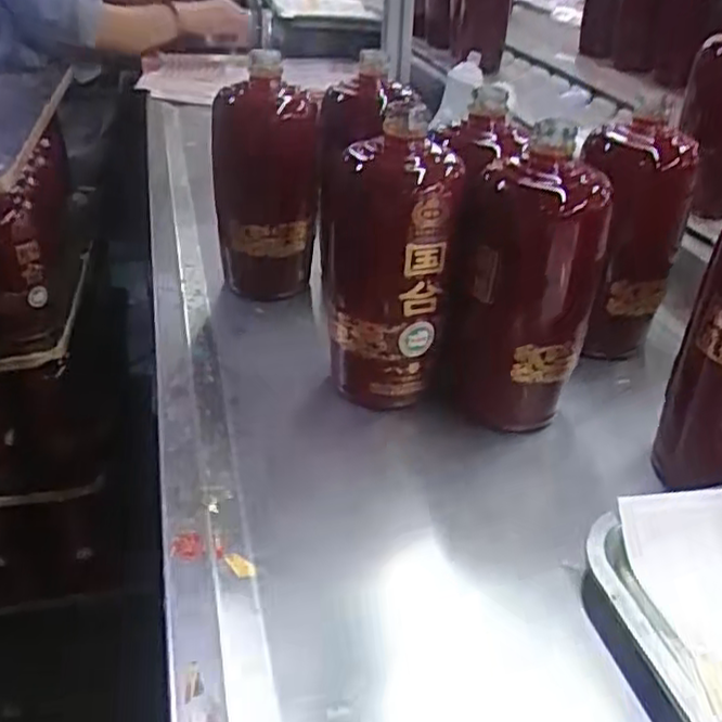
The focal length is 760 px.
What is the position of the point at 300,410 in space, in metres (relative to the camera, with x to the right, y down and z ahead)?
(-0.041, 0.033, 0.513)

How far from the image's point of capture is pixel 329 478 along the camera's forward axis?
459 millimetres

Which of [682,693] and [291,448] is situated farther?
[291,448]

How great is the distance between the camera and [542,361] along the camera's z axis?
0.472m

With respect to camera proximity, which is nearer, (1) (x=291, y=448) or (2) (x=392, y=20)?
(1) (x=291, y=448)

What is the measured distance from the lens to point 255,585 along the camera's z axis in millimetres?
388

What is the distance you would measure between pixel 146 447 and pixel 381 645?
0.773 meters

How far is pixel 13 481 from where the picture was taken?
1052 mm

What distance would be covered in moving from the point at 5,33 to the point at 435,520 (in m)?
1.446

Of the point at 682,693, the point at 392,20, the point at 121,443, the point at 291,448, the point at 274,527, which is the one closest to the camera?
the point at 682,693

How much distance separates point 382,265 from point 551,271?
10.5 cm

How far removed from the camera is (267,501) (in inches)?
17.24

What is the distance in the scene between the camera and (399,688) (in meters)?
0.336

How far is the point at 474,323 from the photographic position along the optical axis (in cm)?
48.4

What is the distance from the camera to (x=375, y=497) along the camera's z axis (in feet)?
1.472

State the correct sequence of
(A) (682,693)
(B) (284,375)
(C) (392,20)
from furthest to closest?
(C) (392,20), (B) (284,375), (A) (682,693)

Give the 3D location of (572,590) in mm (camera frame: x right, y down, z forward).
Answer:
(109, 118, 392)

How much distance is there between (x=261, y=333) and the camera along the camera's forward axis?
592 mm

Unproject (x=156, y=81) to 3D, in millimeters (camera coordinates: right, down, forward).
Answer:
(-340, -464, 1265)

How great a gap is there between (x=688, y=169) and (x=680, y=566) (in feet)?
0.961

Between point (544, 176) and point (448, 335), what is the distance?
0.115 metres

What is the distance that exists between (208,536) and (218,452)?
2.86 inches

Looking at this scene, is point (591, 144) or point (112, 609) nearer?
point (591, 144)
